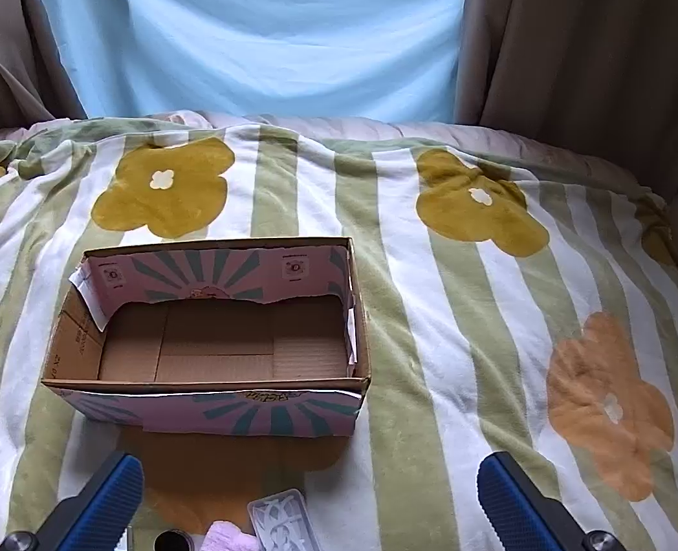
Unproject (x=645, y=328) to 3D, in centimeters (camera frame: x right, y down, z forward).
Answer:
(47.7, 5.7, 47.7)

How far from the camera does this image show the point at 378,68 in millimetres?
854

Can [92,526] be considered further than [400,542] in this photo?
No

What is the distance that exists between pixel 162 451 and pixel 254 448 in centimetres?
9.1

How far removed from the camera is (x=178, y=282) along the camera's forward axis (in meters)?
0.40

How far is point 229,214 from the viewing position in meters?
0.53

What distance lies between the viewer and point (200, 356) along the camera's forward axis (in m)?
0.39

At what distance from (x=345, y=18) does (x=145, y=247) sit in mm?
721

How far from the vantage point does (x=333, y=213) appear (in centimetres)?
56.1

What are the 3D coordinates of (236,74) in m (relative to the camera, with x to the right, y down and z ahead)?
(-0.231, -0.492, 0.847)

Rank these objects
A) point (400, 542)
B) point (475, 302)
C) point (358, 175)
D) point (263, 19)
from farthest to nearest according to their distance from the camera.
point (263, 19), point (358, 175), point (475, 302), point (400, 542)

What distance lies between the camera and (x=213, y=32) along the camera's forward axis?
2.525 ft

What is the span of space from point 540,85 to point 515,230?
0.41m

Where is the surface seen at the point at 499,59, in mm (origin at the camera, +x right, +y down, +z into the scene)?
(338, -466, 698)

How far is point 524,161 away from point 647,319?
374 millimetres

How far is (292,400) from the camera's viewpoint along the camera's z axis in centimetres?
29.0

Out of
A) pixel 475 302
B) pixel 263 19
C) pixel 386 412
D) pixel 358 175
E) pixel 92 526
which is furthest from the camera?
pixel 263 19

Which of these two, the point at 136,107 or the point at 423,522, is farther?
the point at 136,107

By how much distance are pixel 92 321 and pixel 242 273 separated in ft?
0.56

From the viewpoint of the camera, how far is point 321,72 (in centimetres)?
86.1

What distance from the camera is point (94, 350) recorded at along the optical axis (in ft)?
1.17

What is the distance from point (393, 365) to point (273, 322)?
13.3 centimetres

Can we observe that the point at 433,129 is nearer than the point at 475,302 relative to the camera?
No
